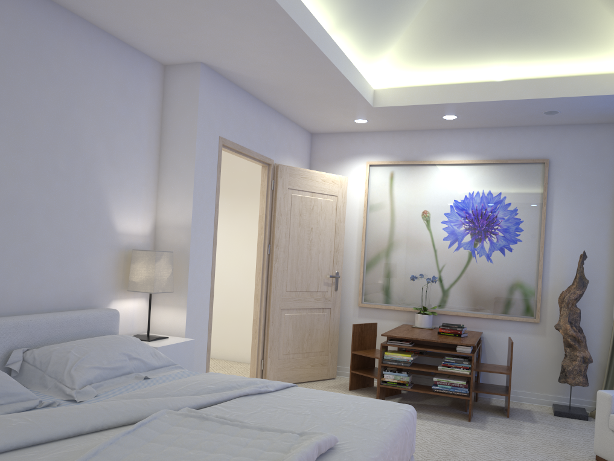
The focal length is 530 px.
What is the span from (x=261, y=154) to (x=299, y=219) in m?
0.73

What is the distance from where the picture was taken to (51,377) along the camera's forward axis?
2.50 metres

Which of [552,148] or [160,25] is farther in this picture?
[552,148]

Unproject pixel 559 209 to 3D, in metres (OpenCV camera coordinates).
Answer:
(2.25, -0.19, 4.76)

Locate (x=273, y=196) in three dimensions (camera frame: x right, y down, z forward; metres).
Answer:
(-0.31, -0.31, 4.85)

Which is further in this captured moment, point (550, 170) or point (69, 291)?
point (550, 170)

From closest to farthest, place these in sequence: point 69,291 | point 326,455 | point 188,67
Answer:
point 326,455, point 69,291, point 188,67

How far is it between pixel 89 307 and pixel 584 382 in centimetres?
384

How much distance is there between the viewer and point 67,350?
8.55 ft

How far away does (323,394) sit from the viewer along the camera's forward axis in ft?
8.70

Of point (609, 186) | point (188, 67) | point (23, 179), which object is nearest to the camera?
point (23, 179)

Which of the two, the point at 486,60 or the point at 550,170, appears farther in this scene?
the point at 550,170

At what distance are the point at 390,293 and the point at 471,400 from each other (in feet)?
4.76

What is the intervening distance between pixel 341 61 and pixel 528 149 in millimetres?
2133

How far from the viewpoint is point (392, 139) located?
17.6 feet

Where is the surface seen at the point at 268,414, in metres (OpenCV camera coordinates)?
(-0.16, 0.77, 2.21)

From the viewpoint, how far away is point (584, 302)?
15.2ft

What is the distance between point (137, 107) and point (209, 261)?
3.85 ft

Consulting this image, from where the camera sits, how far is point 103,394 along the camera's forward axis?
246cm

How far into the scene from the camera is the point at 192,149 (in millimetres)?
3741

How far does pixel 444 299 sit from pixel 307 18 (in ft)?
9.72

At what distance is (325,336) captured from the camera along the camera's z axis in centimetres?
519

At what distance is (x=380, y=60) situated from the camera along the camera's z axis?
14.6ft
